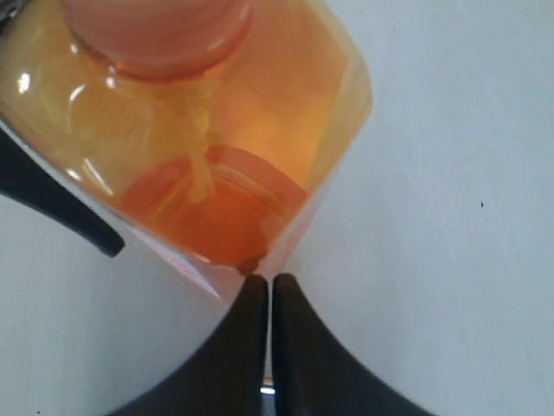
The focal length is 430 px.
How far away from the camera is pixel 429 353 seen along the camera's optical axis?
0.873ft

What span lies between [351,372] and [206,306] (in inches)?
8.20

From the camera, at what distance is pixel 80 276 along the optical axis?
269mm

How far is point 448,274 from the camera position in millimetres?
284

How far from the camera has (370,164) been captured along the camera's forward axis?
0.307 meters

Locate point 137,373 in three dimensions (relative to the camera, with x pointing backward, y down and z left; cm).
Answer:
(-25.3, 10.8, 8.1)

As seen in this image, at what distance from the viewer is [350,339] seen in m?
0.266

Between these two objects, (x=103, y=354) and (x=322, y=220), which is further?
(x=322, y=220)

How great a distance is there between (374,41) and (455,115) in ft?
0.285

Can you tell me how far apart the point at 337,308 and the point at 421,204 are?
0.095 meters

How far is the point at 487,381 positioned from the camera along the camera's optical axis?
0.862 feet

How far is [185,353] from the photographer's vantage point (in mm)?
258

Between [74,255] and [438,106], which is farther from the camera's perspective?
[438,106]

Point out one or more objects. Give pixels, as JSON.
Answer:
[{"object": "orange soap bottle", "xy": [199, 121]}]

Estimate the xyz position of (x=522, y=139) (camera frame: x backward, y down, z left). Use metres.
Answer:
(-0.321, -0.037, -0.184)

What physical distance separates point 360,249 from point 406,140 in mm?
90

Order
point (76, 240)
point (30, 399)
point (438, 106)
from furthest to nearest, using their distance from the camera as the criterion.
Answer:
point (438, 106) → point (76, 240) → point (30, 399)

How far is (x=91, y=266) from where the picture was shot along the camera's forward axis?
27.2 cm
